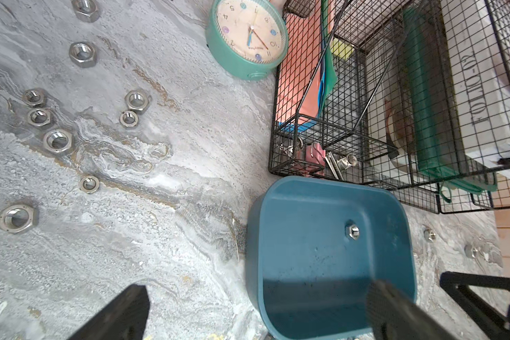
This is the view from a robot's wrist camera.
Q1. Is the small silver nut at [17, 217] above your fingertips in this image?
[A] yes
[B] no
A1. A

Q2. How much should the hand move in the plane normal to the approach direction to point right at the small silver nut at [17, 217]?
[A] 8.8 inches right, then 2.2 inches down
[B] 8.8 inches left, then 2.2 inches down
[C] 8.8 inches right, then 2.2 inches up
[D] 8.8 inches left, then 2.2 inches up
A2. B

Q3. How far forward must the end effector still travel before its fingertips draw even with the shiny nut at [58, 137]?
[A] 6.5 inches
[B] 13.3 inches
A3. A

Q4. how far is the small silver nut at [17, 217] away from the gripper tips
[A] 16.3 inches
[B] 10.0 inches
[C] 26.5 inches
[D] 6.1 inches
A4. B

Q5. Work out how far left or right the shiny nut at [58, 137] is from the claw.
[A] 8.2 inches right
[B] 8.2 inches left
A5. B

